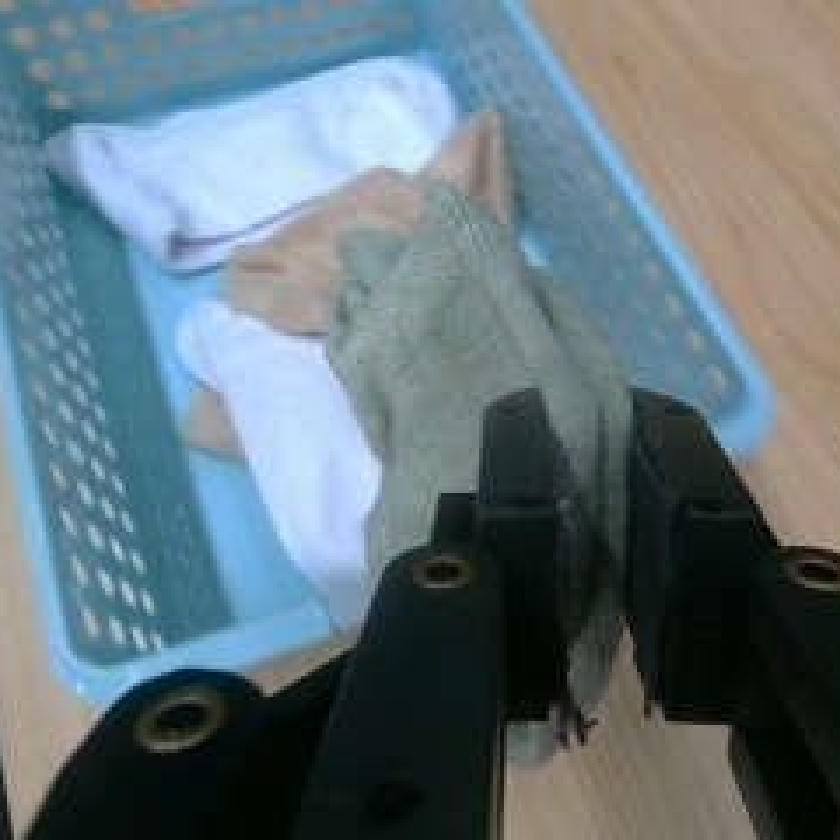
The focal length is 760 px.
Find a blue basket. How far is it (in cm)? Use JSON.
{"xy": [173, 589], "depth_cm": 26.6}
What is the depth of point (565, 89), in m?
0.28
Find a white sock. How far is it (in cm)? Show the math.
Position in the image: (194, 183)
Endpoints: (97, 206), (453, 128)
Apparent size = sqrt((453 - 97)**2 + (206 - 128)**2) = 364 px
Physical size ~ 16.2 cm
Depth = focal length * physical size / apparent size = 760 * 16.2 / 364 = 33.8 cm
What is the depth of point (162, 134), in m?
0.35
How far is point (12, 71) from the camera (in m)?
0.32
